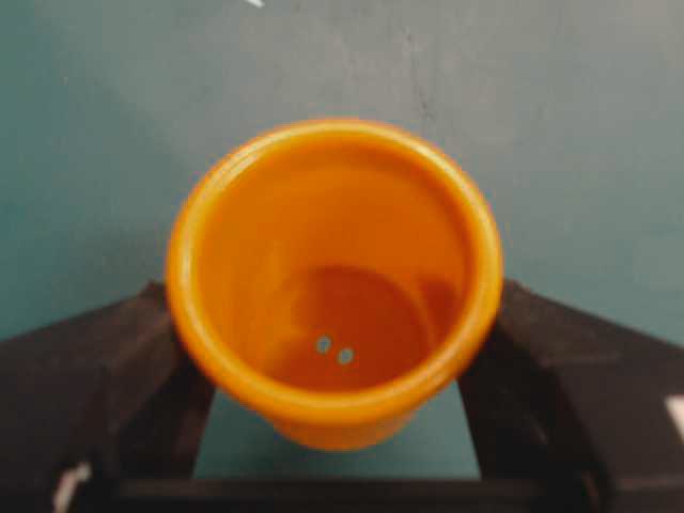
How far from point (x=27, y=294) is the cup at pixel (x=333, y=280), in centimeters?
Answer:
10.1
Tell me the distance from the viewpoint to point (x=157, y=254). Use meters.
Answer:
0.207
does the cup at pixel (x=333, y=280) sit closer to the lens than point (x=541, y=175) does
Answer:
yes
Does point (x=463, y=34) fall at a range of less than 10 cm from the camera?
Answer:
no
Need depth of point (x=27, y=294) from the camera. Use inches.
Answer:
8.0
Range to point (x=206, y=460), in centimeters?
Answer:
18.1
